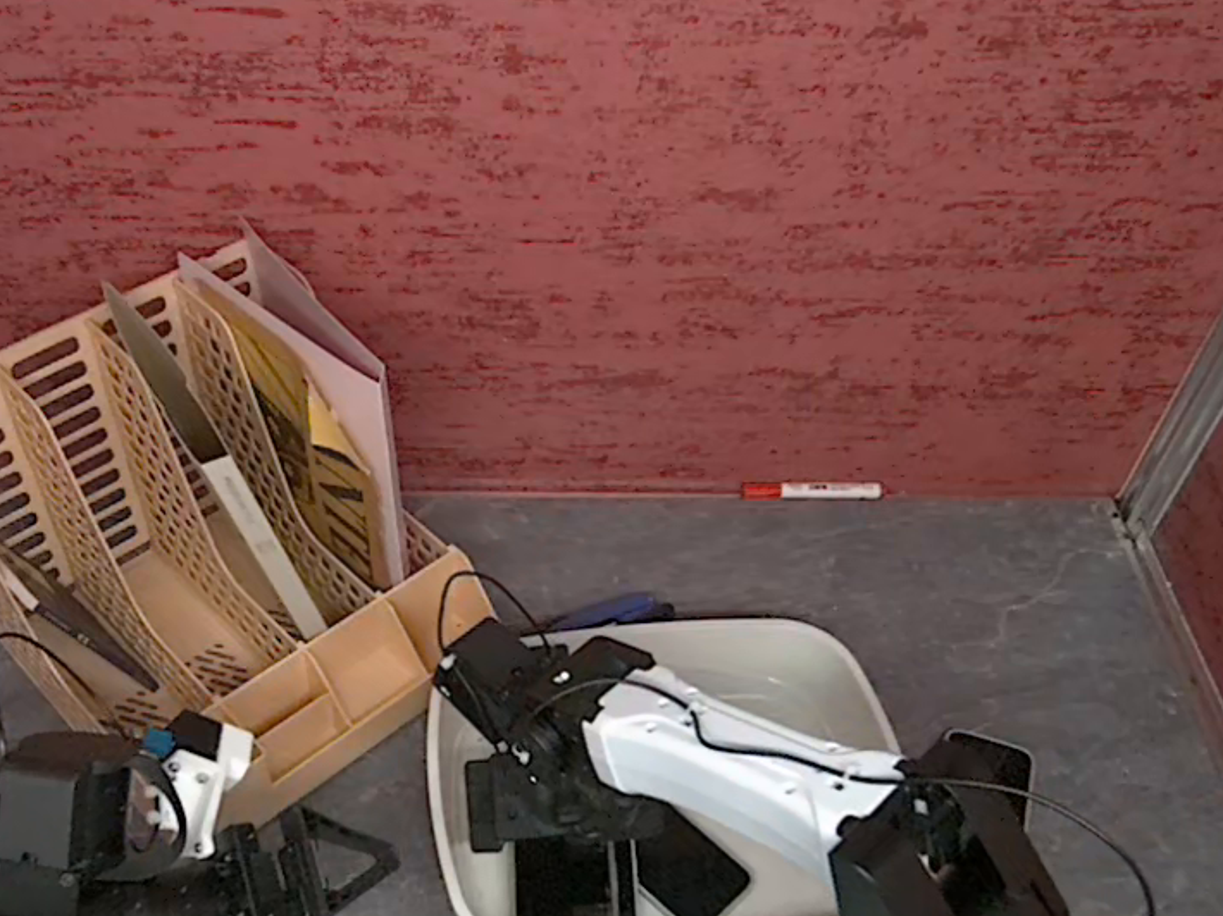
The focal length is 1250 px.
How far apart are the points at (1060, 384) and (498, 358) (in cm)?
52.9
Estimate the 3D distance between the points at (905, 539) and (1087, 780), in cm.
29.2
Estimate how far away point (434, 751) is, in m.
0.957
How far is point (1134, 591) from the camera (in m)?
1.212
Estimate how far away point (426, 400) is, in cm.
118.8
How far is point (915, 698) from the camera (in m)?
1.096
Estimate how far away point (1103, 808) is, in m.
1.024
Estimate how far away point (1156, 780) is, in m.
1.042
